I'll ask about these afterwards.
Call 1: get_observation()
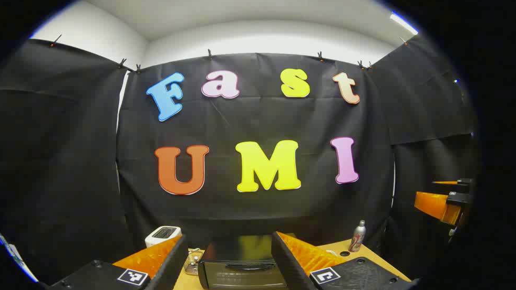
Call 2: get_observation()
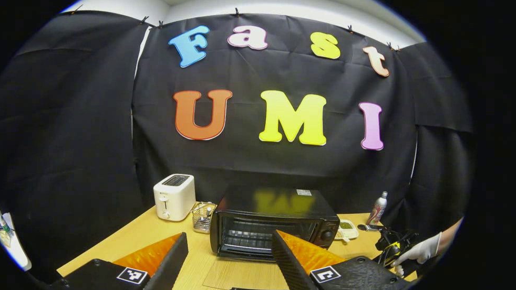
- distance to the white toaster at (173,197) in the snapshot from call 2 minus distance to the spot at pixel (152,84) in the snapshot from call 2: -24.9cm
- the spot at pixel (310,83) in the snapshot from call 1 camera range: 102.5cm
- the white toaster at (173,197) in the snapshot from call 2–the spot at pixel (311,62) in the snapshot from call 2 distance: 100.4cm
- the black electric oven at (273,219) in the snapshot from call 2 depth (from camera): 34.9cm
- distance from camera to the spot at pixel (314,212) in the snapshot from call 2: 37.7cm
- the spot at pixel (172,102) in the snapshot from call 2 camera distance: 78.6cm
